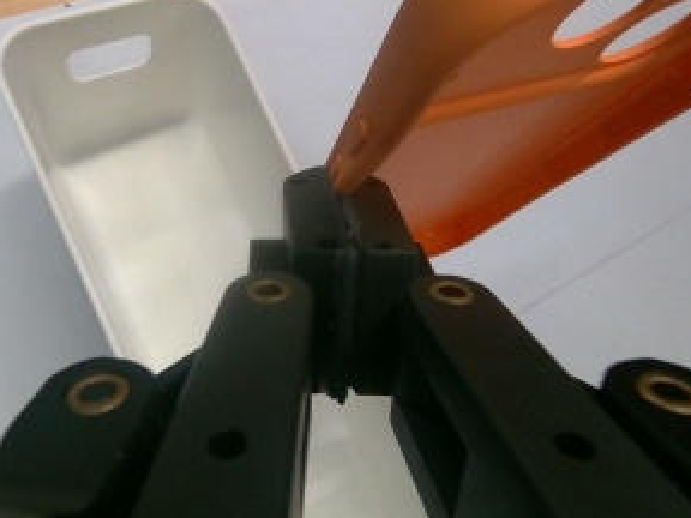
(1) Does the white bin located at (147, 176) appear deeper in the image than the spot at pixel (339, 207)? Reply YES or NO.
Solution: YES
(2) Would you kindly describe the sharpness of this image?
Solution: The image is rather soft and slightly blurry, with little fine detail.
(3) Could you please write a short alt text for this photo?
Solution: A black robotic gripper holds an orange phone-case-like object by its edge near a white container on a pale surface.
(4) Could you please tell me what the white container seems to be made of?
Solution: Smooth, rigid plastic
(5) Need depth of the spot at pixel (75, 339) from the camera.
Solution: approx. 10.1 inches
